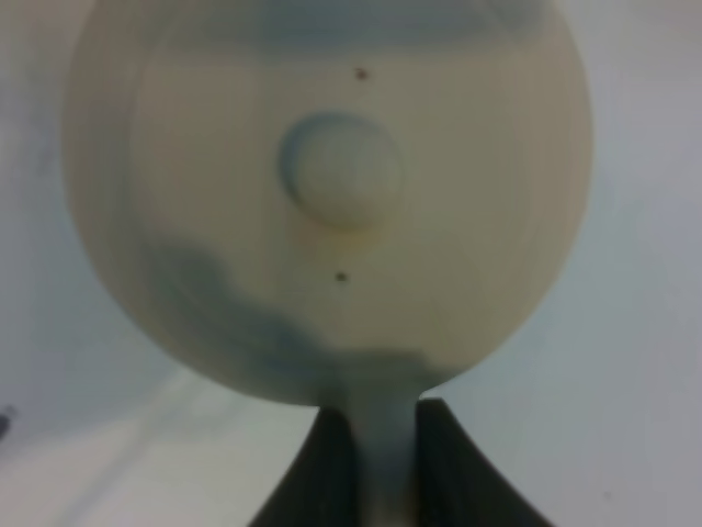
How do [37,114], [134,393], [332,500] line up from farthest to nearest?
[134,393] > [37,114] > [332,500]

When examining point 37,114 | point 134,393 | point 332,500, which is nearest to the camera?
point 332,500

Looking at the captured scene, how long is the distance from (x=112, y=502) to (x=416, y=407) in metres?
0.141

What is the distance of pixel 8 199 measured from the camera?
0.501 feet

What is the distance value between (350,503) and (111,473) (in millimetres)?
137

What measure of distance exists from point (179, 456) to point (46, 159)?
0.118 meters

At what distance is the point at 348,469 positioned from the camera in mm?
95

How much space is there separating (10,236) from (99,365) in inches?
1.90

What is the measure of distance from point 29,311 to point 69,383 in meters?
0.027

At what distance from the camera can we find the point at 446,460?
94 mm

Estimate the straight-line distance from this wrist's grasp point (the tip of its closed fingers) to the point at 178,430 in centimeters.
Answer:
12.6

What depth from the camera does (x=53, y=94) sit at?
15.5cm

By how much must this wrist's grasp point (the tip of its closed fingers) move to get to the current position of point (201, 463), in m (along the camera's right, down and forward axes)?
(-0.057, 0.042, 0.122)

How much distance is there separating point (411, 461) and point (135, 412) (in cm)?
12.8

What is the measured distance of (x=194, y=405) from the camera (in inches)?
8.93

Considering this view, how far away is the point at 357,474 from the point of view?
10.2 centimetres

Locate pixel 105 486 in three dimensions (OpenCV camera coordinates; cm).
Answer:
(-7.6, 6.8, 20.7)

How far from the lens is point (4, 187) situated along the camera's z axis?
15.1 cm

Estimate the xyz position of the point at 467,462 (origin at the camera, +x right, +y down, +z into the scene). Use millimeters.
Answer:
(16, 27, 93)

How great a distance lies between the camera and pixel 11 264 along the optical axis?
157 mm

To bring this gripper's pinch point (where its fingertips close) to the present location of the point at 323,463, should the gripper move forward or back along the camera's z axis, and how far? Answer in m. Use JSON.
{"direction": "back", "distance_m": 0.026}

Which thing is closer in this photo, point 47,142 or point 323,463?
point 323,463

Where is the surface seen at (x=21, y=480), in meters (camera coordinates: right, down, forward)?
(-0.088, 0.057, 0.179)

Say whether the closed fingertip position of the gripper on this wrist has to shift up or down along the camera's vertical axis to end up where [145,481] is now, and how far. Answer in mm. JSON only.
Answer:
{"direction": "down", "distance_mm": 42}

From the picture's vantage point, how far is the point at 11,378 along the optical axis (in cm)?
16.6

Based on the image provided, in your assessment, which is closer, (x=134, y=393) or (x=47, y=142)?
(x=47, y=142)
